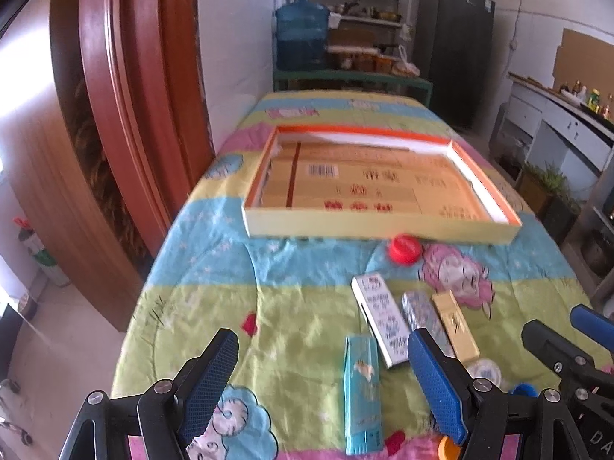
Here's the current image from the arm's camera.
the red cap broader than 5.9 cm
(Y/N) Answer: N
Give me the depth of the white box at 379,319. (Unit: centimeters) Answer: It's about 18.5 cm away.
Can you tell how far the yellow box at 454,323 is from the camera, in centimeters? Answer: It's roughly 17.5 cm from the lens.
